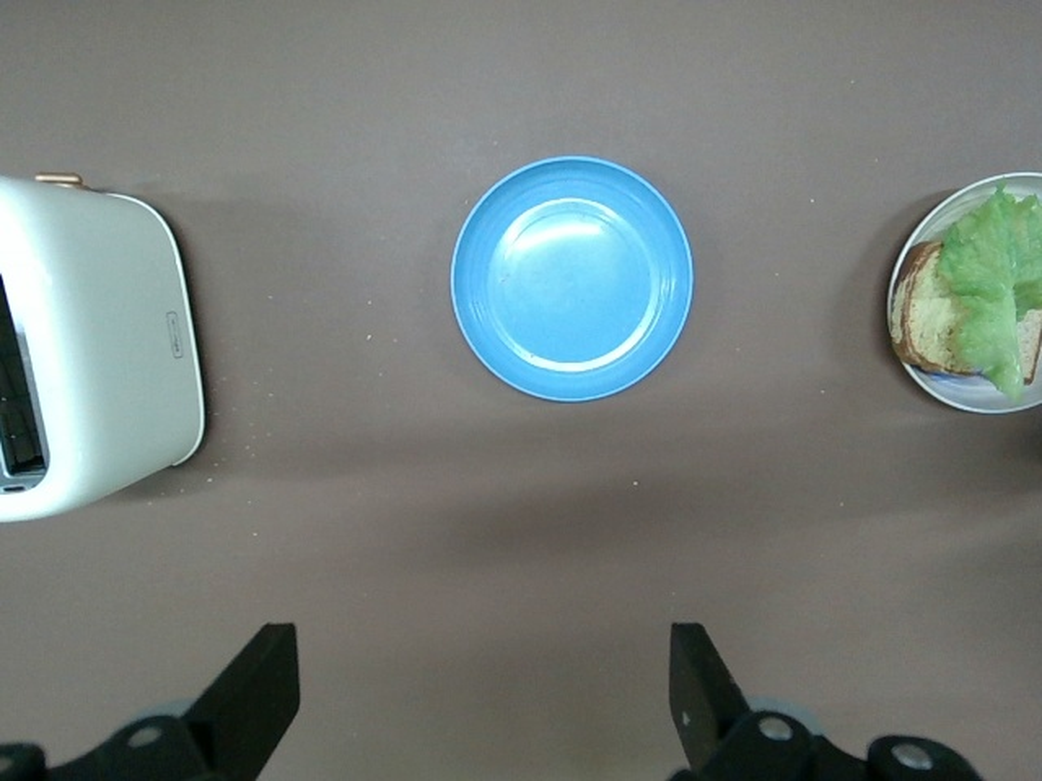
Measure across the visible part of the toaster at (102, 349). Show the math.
True size ≈ 22.1 cm
Opposite edges: (102, 192), (102, 497)
Apparent size = 497 − 192 = 305 px
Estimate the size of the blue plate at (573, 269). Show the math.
True size ≈ 19.8 cm
Opposite edges: (482, 361), (661, 197)
Apparent size = √((661 − 482)² + (361 − 197)²) = 243 px
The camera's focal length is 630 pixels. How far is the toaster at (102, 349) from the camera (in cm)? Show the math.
Distance = focal length × true size / apparent size = 630 × 22.1 / 305 = 45.6 cm
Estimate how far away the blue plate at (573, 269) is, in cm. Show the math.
Distance = focal length × true size / apparent size = 630 × 19.8 / 243 = 51.3 cm
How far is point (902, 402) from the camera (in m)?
0.559
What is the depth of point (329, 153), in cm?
52.2
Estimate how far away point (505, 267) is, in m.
0.530
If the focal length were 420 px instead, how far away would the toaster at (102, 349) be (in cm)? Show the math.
Distance = focal length × true size / apparent size = 420 × 22.1 / 305 = 30.4 cm
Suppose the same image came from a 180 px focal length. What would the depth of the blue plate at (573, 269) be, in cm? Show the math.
Distance = focal length × true size / apparent size = 180 × 19.8 / 243 = 14.7 cm
